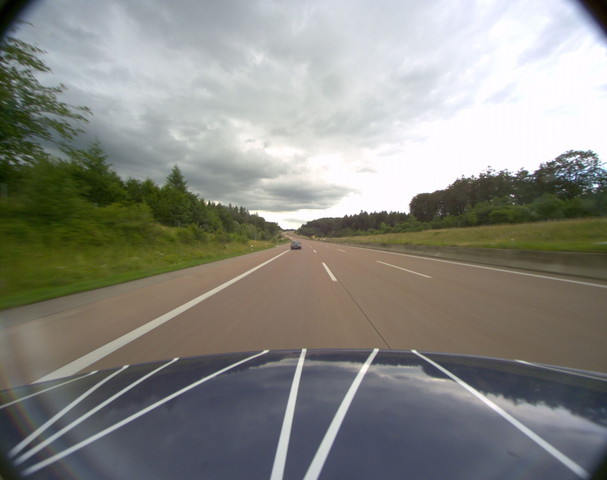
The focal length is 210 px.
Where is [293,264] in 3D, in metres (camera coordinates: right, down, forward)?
(-0.80, 1.48, 14.59)

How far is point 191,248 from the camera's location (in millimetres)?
22629

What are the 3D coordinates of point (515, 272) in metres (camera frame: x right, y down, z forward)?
(8.96, 1.28, 9.05)

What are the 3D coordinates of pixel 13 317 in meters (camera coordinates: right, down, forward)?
(-6.98, 1.81, 5.11)

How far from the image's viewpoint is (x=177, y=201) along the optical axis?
34721 mm

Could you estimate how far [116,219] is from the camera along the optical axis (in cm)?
1498

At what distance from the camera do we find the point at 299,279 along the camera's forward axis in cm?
894

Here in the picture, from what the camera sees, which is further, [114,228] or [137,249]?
[137,249]

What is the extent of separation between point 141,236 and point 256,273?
12.1 metres

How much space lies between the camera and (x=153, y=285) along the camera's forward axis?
340 inches

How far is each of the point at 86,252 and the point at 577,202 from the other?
89.3 meters

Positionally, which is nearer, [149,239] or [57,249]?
[57,249]

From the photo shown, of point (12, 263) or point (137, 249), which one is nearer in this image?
point (12, 263)

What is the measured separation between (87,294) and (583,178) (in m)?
122

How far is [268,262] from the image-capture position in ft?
52.9

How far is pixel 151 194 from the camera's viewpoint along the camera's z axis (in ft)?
115

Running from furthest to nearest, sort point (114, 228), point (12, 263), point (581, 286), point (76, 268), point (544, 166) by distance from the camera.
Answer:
point (544, 166) → point (114, 228) → point (76, 268) → point (12, 263) → point (581, 286)

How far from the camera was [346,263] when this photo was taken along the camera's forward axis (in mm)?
14006

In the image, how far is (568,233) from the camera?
27.7m

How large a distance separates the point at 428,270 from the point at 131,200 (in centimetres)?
4002

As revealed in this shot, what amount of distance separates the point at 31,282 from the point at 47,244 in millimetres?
3788

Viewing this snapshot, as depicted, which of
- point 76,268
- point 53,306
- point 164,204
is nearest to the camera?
point 53,306

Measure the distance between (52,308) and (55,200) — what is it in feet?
29.4
